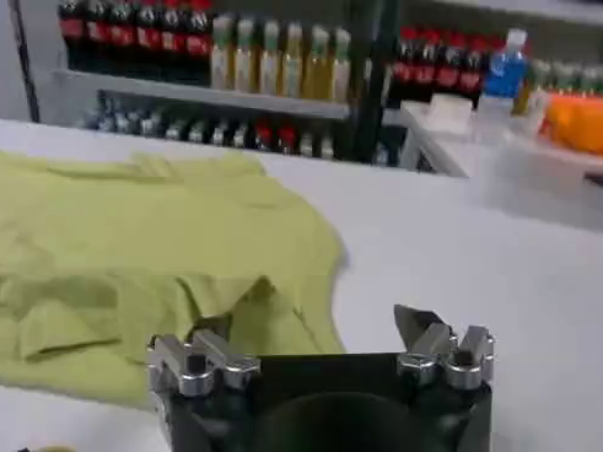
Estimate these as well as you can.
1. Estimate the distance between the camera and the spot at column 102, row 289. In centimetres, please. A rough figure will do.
Looks like 27 cm.
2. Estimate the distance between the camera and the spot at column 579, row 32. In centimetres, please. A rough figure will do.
Looks like 147 cm.
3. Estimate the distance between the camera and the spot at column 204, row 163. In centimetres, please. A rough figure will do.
Looks like 51 cm.
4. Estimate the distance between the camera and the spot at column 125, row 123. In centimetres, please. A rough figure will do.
Looks like 125 cm.
